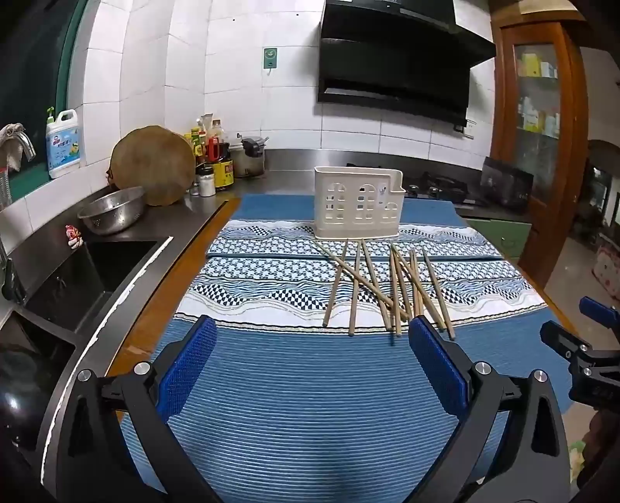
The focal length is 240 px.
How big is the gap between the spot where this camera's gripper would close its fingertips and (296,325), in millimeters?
183

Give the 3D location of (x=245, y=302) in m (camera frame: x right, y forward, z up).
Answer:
(-0.097, 0.331, -0.075)

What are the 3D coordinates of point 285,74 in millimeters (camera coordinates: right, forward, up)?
(-144, 1003, 931)

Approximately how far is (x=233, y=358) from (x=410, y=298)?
0.887ft

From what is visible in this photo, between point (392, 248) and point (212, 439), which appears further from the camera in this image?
point (392, 248)

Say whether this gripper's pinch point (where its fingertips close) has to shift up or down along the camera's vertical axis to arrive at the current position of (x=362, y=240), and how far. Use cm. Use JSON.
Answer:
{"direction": "up", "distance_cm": 5.6}

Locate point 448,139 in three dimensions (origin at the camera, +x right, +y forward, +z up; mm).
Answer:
(846, 1194, 688)

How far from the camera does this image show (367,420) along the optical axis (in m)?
0.19

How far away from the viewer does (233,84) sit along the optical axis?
3.319ft

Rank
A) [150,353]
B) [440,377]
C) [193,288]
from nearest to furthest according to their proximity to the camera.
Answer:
[440,377], [150,353], [193,288]

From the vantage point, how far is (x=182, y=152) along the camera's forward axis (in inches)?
26.40

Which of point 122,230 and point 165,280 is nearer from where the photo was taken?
point 165,280

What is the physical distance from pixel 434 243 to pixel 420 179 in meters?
0.83

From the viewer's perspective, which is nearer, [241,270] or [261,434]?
[261,434]

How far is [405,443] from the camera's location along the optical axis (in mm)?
158

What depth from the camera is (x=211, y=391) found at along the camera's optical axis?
0.21 metres

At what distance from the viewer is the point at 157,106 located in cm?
66.8

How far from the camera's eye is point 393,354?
0.26 metres

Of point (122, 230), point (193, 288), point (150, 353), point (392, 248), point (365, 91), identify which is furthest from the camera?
point (365, 91)

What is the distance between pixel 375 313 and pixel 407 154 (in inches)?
48.47

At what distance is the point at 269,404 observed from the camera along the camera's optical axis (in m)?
0.20

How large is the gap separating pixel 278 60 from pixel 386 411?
142.2 centimetres

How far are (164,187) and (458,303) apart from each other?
3.016 ft

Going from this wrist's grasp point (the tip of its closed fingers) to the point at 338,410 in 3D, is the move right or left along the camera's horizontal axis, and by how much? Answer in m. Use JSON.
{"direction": "right", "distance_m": 0.026}

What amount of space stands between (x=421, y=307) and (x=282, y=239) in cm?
30.1

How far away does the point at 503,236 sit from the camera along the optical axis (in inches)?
36.52

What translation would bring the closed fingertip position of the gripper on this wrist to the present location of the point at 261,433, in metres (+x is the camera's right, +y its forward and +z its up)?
(-0.048, 0.042, -0.138)
